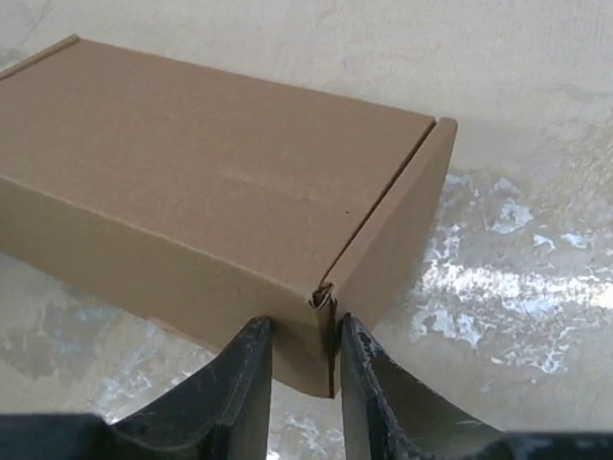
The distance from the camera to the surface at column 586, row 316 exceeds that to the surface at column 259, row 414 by ten centimetres.
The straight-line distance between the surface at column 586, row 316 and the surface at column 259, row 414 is sixteen centimetres.
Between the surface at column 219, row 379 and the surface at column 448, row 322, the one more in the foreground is the surface at column 219, row 379.
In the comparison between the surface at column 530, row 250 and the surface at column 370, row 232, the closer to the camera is the surface at column 370, row 232.
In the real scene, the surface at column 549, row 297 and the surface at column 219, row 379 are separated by seventeen centimetres, point to point.
